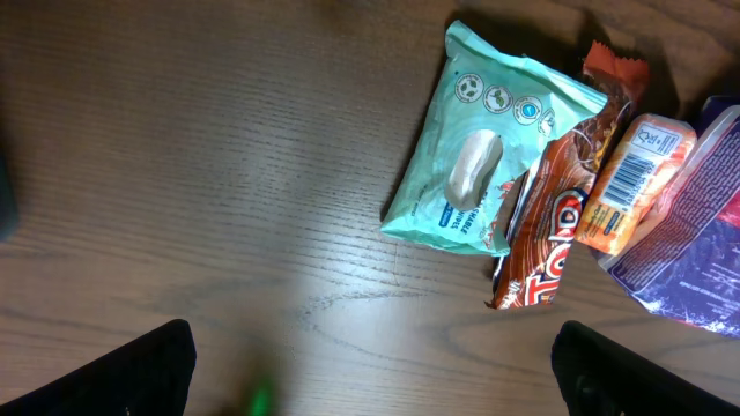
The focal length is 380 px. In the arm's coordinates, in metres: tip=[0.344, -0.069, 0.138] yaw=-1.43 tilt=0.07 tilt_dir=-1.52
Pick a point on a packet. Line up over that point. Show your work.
Packet: at (507, 104)
Where the gripper would land: (355, 155)
Offset right in the image ≈ 0.071 m
Offset up in the image ≈ 0.038 m
Image right, in the arm's axes = (cos(yaw), sin(yaw)) = (cos(-1.43), sin(-1.43)) = (0.140, -0.990)
Image up, in the arm's axes = (-sin(yaw), cos(yaw)) = (0.990, 0.140)
Move = offset right × image right + offset up × image up = 0.071 × (0.140, -0.990) + 0.038 × (0.990, 0.140) = (0.048, -0.065) m
Target = tip + move = (0.344, -0.069) + (0.048, -0.065) = (0.392, -0.134) m
Distance to move = √(0.048² + (-0.065)²) = 0.081 m
Lined up already (within 0.02 m)? 0.081 ≥ 0.02, so no
